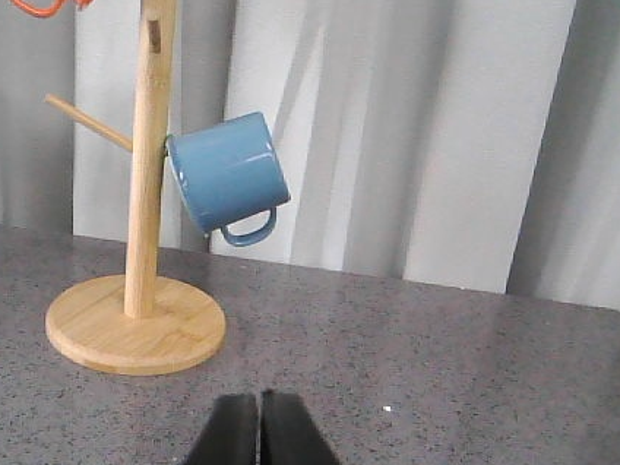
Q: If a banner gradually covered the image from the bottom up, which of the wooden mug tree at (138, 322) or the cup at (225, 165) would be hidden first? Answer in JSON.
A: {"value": "the wooden mug tree"}
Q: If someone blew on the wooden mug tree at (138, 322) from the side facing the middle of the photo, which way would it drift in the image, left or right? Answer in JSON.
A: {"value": "left"}
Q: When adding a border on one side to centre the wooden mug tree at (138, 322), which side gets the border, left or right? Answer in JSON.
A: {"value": "left"}
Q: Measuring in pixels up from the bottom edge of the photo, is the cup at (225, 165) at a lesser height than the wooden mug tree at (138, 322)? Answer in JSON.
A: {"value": "no"}
